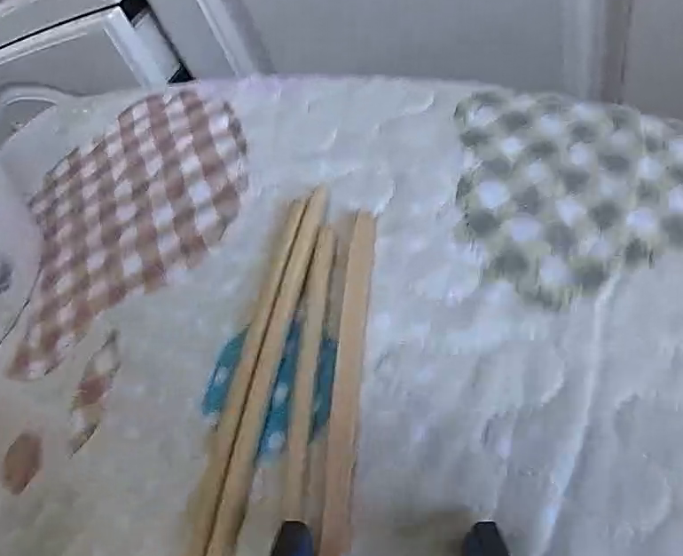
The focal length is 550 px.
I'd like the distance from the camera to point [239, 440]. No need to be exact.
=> 14cm
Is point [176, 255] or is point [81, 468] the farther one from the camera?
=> Point [176, 255]
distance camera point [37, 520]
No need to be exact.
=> 15cm
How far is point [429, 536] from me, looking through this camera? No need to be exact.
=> 12cm
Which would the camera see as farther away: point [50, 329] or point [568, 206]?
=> Point [50, 329]
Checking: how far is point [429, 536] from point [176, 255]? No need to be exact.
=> 13cm
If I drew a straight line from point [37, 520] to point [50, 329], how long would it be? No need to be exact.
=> 7cm
